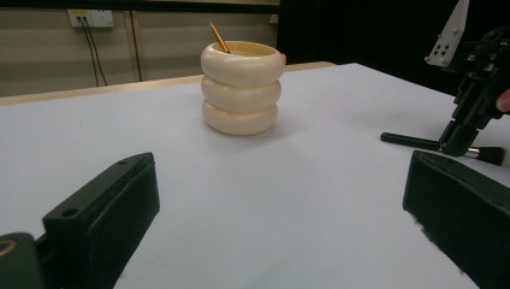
Operator: Does the cup have a width larger than 2.2 inches? Write 1 for yes and 0 for no.
Robot: 1
Operator: What's the range from the camera to the cup (inches)?
Robot: 11.7 inches
